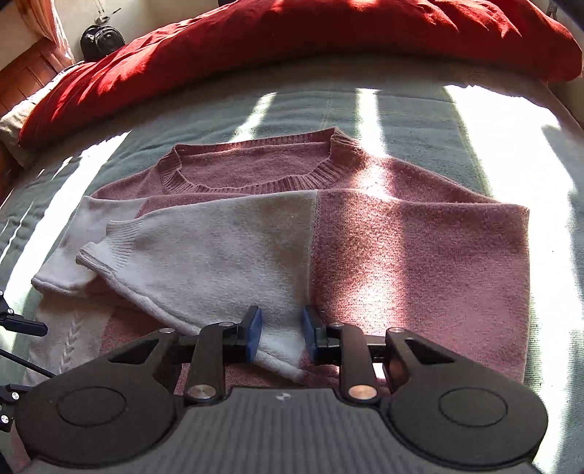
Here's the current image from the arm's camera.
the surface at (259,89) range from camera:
36.7 cm
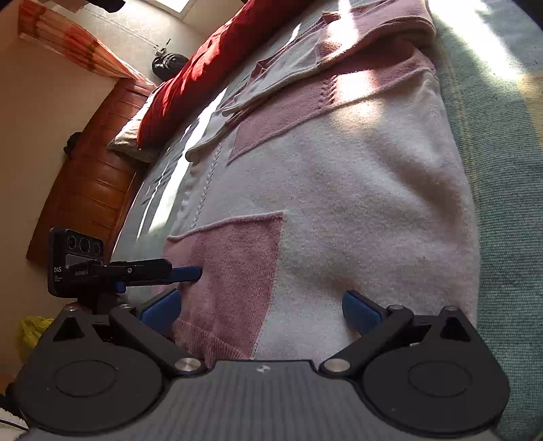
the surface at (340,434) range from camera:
3.5 cm
